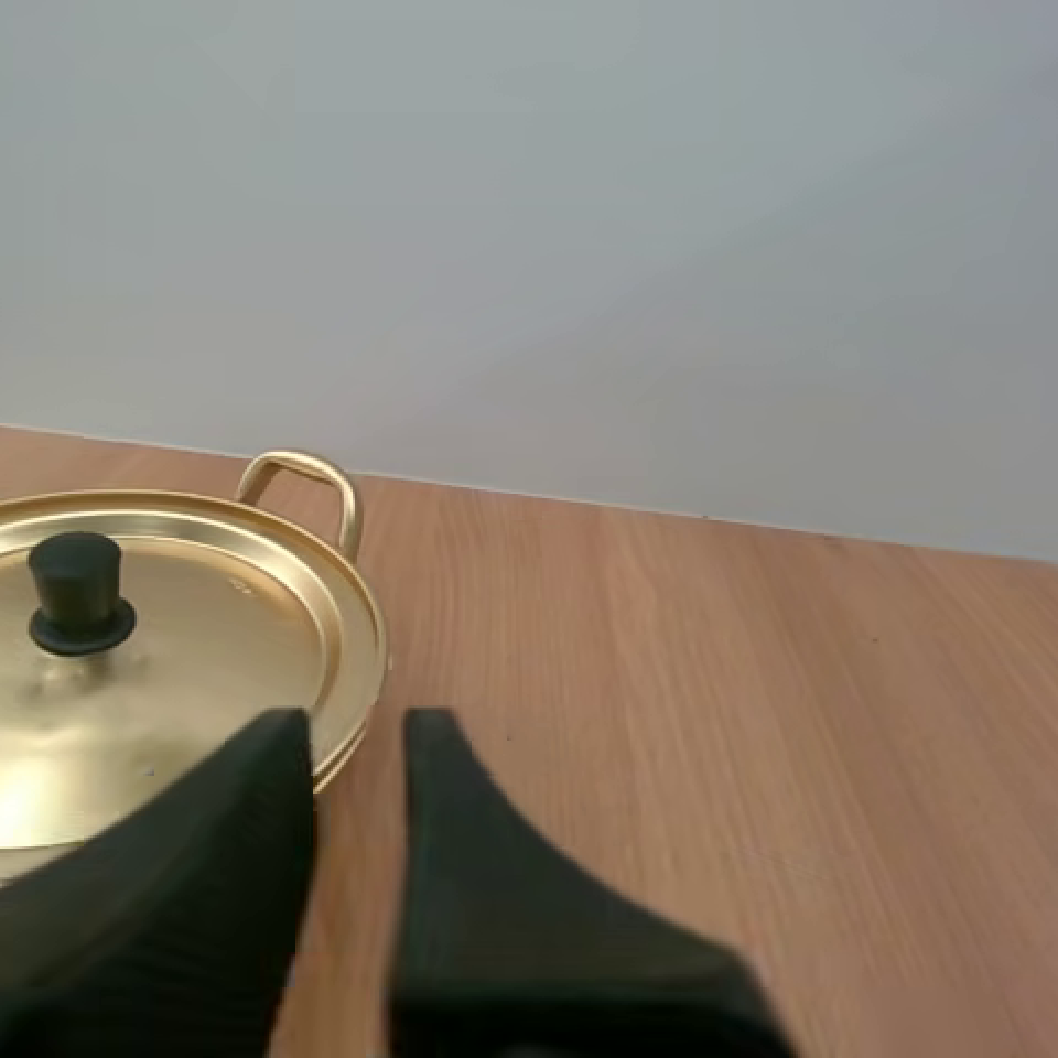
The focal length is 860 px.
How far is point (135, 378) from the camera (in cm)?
48.4
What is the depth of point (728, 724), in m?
0.346
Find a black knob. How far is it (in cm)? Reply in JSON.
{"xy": [80, 618], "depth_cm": 21.8}
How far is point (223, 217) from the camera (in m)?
0.433
